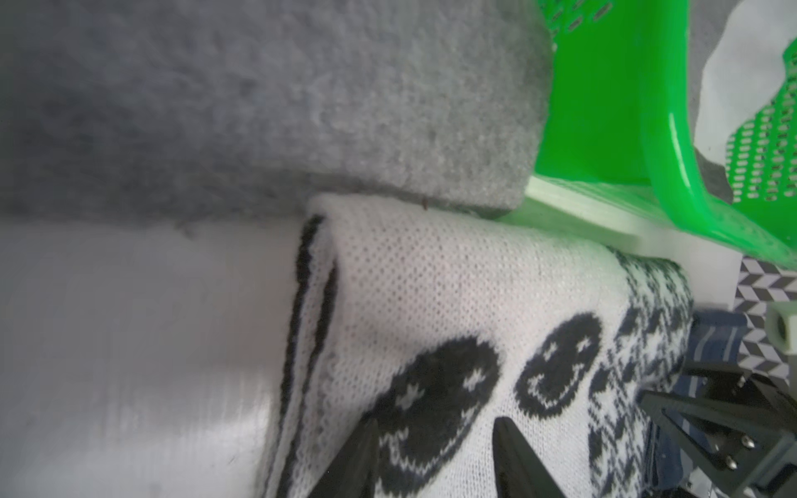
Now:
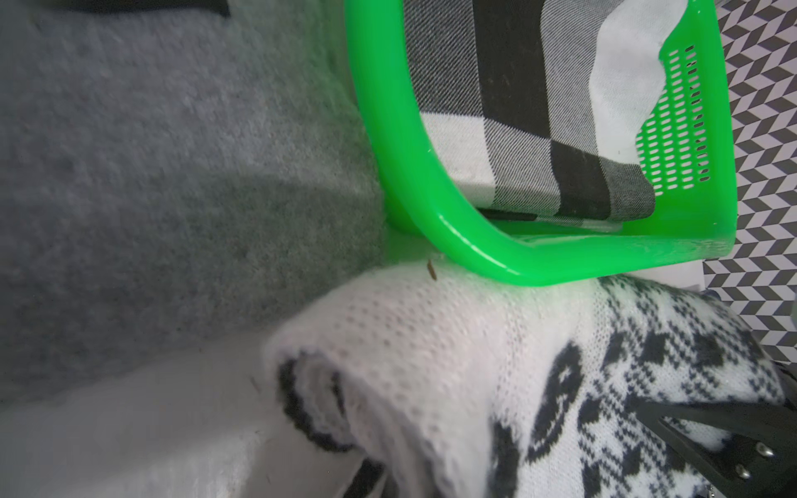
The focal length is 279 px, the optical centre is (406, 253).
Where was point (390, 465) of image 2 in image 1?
moved
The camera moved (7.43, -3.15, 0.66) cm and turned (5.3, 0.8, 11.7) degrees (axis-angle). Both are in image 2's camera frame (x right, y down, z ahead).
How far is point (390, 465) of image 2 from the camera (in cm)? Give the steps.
In image 1: it moved, so can't triangulate
Estimated depth ≈ 6.4 cm
